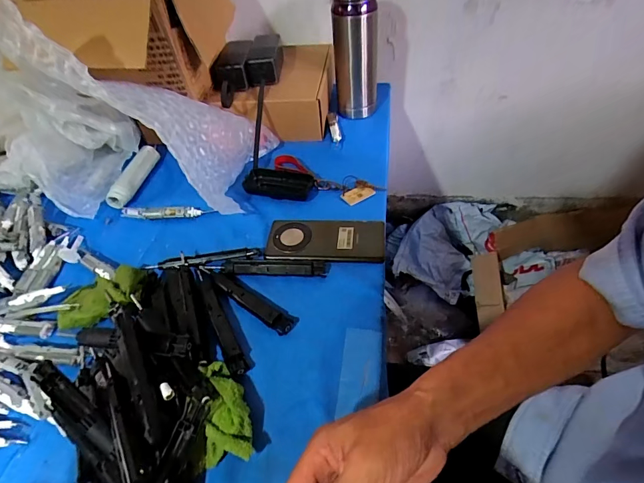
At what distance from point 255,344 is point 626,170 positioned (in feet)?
3.270

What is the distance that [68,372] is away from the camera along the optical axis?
1.364 feet

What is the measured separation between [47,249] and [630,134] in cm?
116.7

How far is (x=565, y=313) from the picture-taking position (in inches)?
12.80

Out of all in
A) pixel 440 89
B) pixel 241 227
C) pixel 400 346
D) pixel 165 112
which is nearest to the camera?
pixel 165 112

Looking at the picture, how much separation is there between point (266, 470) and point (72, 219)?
49.2cm

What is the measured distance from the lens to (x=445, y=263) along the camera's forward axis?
103.0cm

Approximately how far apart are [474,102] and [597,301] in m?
0.640

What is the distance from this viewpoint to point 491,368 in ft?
0.991

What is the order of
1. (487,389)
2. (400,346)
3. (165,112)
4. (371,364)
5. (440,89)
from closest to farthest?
(487,389), (371,364), (165,112), (440,89), (400,346)

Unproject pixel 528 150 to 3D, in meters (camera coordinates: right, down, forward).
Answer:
(0.501, -0.220, 0.898)

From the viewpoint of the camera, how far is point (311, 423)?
0.362 meters

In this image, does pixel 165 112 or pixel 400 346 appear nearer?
pixel 165 112

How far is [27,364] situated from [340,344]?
354 mm

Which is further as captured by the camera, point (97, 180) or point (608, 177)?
point (608, 177)

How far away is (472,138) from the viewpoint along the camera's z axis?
895 millimetres

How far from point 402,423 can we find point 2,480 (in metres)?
0.386

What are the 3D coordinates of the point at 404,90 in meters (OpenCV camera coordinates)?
(0.192, -0.350, 0.860)

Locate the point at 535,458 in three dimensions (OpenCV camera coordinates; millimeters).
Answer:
(242, 247, 421)

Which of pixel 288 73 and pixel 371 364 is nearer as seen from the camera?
pixel 371 364

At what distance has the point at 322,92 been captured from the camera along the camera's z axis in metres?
0.686

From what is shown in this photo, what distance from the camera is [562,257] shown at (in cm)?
93.7

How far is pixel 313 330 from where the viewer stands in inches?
16.90
